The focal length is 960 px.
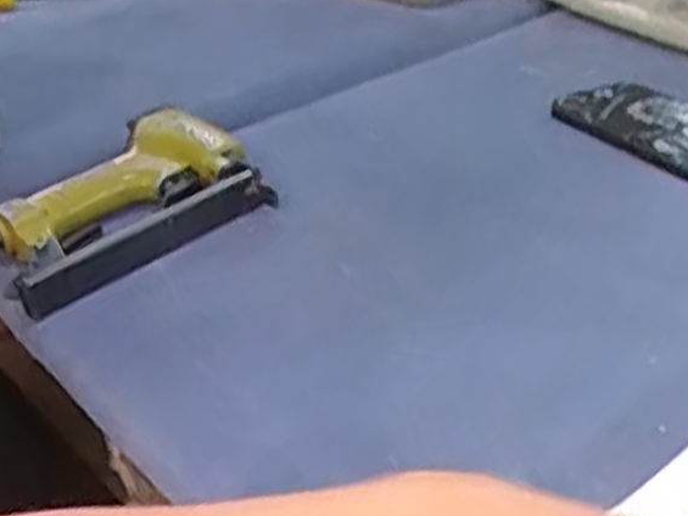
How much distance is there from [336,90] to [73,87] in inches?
9.10

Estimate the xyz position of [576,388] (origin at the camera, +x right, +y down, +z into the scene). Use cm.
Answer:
(11.5, 6.5, 47.9)

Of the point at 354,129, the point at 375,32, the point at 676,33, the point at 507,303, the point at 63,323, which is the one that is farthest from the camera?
the point at 375,32

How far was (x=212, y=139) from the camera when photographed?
2.176 ft

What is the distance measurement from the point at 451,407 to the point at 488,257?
114mm

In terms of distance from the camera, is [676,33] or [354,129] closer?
[354,129]

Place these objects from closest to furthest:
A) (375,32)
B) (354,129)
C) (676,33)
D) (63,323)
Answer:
(63,323)
(354,129)
(676,33)
(375,32)

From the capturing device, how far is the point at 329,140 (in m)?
0.72

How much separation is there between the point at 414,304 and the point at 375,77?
0.38 meters

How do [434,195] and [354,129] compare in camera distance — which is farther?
[354,129]

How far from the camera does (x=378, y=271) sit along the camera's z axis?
563 millimetres

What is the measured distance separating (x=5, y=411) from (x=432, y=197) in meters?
0.30

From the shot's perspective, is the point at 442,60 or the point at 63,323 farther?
the point at 442,60

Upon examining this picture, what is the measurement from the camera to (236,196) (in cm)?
62.5

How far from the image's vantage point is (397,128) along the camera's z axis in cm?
73.7

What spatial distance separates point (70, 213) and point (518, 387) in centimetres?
31.2

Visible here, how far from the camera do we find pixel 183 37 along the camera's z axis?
1005mm

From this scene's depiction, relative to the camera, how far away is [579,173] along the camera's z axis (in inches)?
25.25

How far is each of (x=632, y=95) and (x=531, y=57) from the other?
0.15 metres

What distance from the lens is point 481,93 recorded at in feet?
2.59

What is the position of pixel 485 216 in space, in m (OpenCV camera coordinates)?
(0.087, -0.026, 0.595)

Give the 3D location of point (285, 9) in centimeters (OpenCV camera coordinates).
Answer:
(-6.4, -27.2, 105.5)

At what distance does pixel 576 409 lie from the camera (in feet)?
1.55
